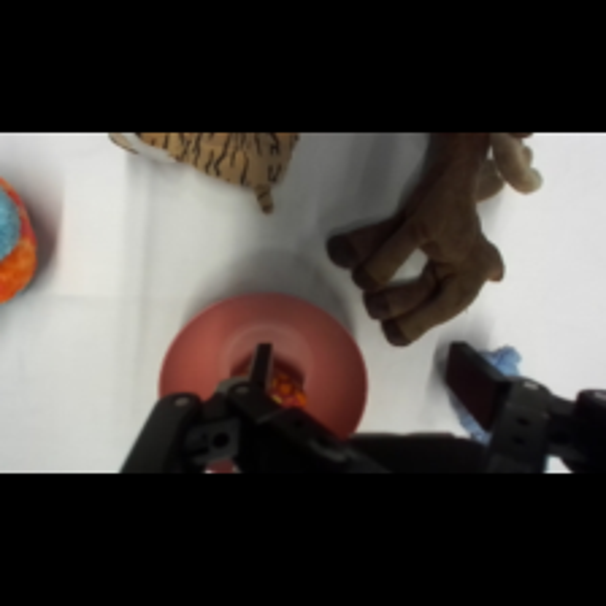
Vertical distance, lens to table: 12.5 inches
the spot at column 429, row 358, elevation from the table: 0.0 inches
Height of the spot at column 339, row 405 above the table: 1.5 inches
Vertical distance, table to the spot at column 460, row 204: 2.1 inches
